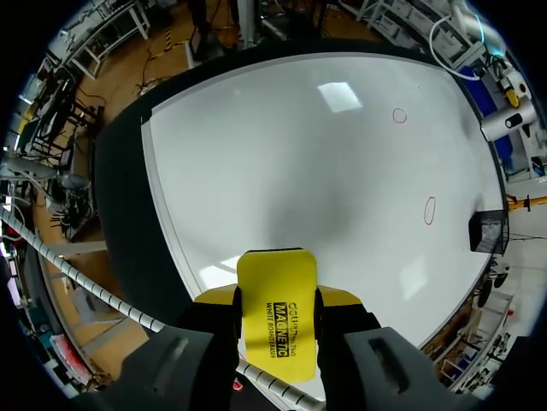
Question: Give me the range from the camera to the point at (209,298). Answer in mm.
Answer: roughly 83 millimeters

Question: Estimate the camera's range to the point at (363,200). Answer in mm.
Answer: roughly 202 millimeters

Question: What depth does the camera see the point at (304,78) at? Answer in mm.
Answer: roughly 212 millimeters

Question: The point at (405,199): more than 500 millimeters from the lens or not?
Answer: no

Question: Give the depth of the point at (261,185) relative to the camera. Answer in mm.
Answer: roughly 198 millimeters

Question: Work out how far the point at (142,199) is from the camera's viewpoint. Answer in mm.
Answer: roughly 189 millimeters

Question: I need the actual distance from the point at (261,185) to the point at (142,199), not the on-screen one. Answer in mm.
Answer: roughly 163 millimeters

